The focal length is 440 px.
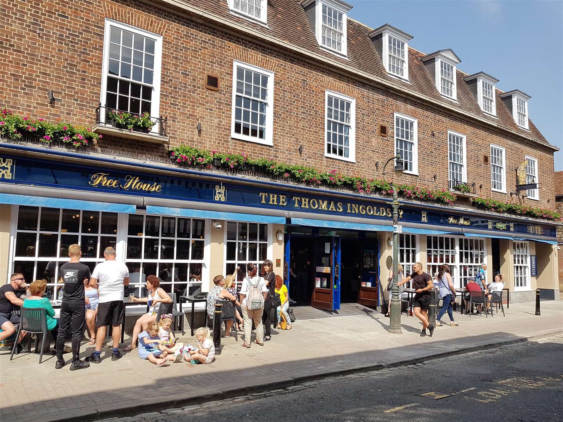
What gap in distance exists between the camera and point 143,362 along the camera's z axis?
7520 mm

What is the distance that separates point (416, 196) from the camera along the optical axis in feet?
53.0

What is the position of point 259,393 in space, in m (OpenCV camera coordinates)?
(-0.32, 2.68, 6.43)

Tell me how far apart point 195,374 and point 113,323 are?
181 centimetres

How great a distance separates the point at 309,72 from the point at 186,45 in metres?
4.14

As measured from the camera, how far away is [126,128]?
9.90 meters

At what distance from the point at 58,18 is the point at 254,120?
17.4 feet

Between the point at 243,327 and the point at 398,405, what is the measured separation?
17.2 ft

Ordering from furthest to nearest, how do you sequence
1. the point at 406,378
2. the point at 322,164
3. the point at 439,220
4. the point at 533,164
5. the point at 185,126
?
the point at 533,164 > the point at 439,220 > the point at 322,164 > the point at 185,126 > the point at 406,378

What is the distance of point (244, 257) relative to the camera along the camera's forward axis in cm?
1205

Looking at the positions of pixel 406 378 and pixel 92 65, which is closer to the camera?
pixel 406 378

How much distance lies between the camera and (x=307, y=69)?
13727 millimetres

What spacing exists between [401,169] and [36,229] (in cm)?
863

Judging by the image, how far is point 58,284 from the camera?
922cm

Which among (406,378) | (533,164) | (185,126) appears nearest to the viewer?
(406,378)

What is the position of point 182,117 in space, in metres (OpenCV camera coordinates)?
(-2.49, -2.35, 11.00)

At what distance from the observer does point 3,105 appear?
28.5 ft

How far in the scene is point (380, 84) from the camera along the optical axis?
615 inches

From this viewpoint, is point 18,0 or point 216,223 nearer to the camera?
point 18,0

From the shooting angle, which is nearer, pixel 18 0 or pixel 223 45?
pixel 18 0

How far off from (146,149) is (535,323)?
12961mm

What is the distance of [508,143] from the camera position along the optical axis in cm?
2105

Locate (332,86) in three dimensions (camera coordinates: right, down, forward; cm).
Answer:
(169, -410, 1438)
